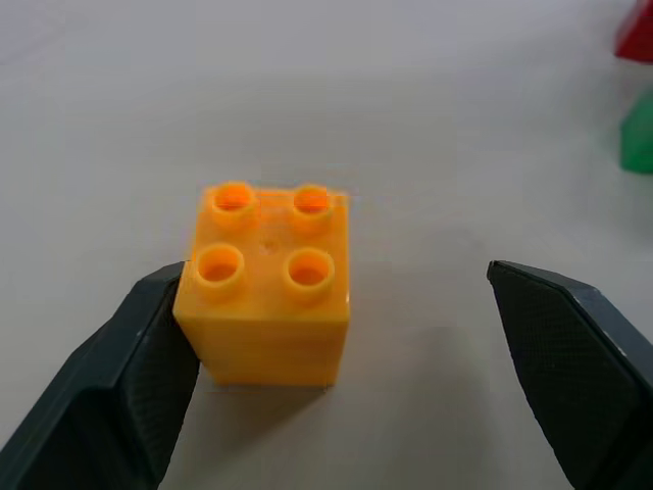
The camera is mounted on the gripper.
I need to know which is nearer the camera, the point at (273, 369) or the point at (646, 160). The point at (273, 369).
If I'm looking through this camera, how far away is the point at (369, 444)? 4 in.
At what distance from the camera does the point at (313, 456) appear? 4 in.
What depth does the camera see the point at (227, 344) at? 3 in.
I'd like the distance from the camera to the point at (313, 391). 4 in.
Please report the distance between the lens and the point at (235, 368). 4 in.
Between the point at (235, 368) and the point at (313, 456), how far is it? 1 in.
